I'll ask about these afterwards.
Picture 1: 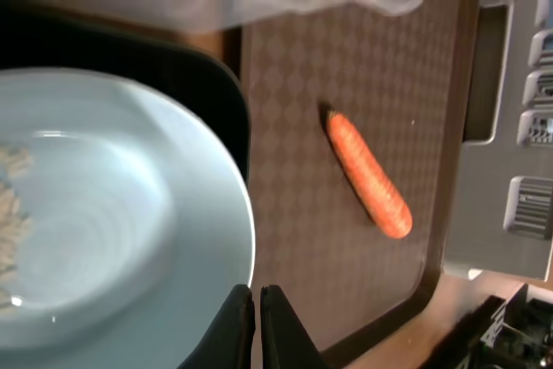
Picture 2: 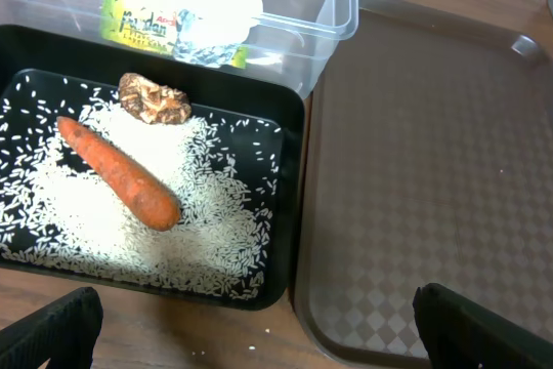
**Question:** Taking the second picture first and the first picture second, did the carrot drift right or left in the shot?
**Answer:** right

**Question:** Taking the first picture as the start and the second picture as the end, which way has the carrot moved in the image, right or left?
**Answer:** left

